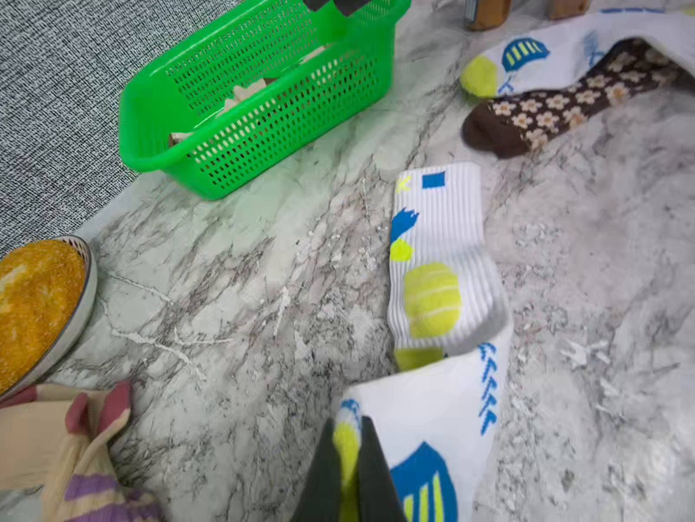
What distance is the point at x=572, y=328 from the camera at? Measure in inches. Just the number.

8.3

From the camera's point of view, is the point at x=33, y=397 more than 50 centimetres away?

No

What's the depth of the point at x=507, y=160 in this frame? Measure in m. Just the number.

0.297

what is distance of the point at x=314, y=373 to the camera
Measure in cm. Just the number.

24.3

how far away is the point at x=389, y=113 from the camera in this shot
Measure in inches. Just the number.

15.0

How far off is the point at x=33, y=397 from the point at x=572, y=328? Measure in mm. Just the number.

504

